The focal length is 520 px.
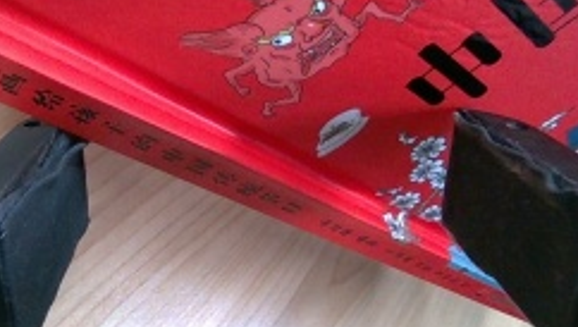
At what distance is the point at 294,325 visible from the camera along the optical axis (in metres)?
0.201

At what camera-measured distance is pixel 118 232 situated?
16.1 centimetres

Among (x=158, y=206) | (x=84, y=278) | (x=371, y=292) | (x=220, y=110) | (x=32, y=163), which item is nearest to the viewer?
(x=32, y=163)

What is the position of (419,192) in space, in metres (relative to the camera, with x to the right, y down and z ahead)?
(0.028, 0.006, 0.120)

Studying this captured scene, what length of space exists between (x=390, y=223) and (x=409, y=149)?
0.019 m

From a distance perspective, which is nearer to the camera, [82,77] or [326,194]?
[82,77]

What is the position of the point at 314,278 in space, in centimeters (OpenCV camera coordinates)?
(0.9, 4.5, 21.3)

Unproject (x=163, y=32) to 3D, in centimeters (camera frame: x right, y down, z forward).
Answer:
(-2.0, -2.1, 8.1)

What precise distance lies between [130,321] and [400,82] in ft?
0.364

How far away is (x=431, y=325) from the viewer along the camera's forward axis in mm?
256

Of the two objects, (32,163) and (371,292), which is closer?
(32,163)

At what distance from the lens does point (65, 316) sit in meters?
0.144

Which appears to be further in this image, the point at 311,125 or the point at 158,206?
the point at 158,206

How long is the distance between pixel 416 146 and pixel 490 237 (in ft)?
0.080

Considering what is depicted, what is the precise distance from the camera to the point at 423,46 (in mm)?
93

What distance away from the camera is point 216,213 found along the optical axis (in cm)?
18.8

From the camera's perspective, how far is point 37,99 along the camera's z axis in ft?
0.255

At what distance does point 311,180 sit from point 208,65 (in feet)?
0.111

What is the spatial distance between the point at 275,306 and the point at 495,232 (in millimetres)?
120

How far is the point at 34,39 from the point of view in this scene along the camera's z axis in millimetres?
75

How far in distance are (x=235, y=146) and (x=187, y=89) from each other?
0.014 meters

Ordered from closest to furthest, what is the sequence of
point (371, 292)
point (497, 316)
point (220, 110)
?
point (220, 110) → point (371, 292) → point (497, 316)

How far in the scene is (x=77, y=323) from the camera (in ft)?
0.477
